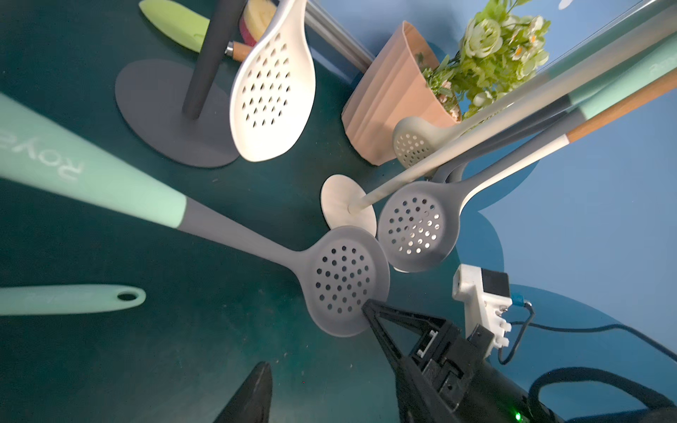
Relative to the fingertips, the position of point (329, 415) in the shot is lower.
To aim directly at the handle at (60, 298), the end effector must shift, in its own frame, down.
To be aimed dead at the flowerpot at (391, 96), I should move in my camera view up.
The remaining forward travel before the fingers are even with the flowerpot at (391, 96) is 0.40 metres.
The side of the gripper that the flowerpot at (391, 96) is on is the right.
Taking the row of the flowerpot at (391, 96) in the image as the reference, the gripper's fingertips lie below it.
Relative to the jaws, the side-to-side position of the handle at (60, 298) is 0.20 metres to the left.
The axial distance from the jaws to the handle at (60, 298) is 0.07 metres.
